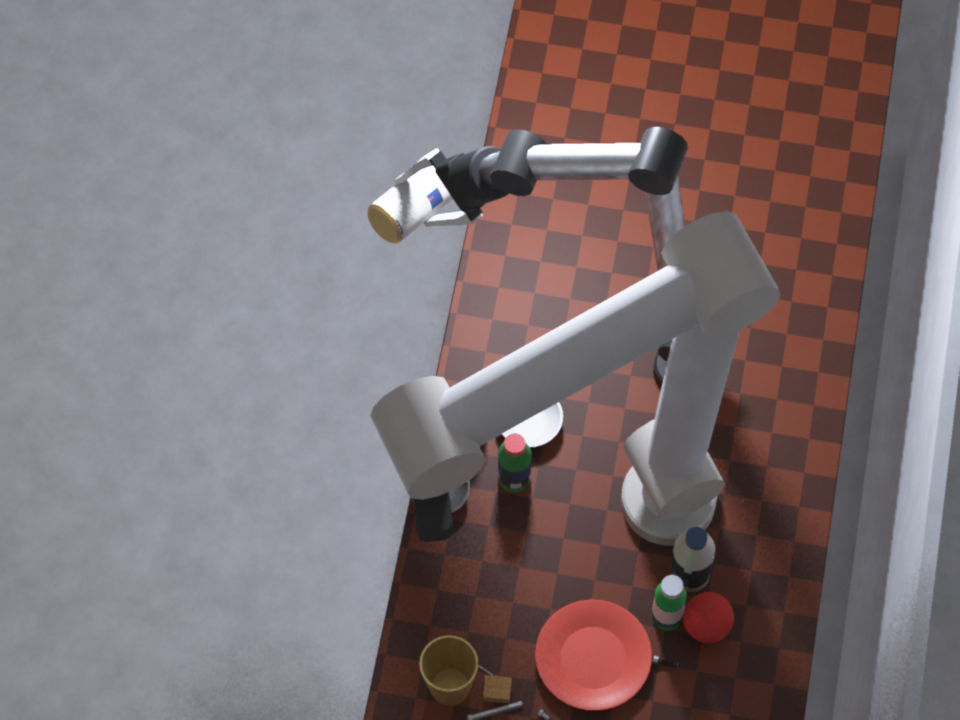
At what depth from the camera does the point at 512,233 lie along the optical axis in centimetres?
397.9

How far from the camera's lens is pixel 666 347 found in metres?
3.740

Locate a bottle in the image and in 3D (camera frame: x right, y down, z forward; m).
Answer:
(693, 558), at (0.295, 0.274, 3.633)

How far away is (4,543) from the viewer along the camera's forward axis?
15.374 ft

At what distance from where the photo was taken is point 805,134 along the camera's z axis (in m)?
4.048

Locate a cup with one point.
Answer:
(449, 669)

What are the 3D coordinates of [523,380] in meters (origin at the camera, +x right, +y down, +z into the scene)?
(0.052, 0.024, 3.146)

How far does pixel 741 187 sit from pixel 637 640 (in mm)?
751

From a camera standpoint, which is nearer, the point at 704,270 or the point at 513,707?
the point at 704,270

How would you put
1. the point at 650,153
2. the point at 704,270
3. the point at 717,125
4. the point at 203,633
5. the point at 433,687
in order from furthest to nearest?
the point at 203,633 → the point at 717,125 → the point at 433,687 → the point at 650,153 → the point at 704,270

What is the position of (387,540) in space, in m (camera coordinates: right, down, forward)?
(-0.164, 0.321, 4.683)

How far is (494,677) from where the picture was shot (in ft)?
12.012

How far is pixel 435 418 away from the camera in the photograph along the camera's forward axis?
3154 mm

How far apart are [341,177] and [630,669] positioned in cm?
160.6

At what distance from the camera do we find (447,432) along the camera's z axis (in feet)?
10.330

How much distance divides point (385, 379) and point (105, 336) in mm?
526

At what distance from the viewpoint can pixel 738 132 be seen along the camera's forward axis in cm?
405.0

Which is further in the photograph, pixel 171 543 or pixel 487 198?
pixel 171 543

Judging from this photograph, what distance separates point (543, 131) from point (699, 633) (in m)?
0.858
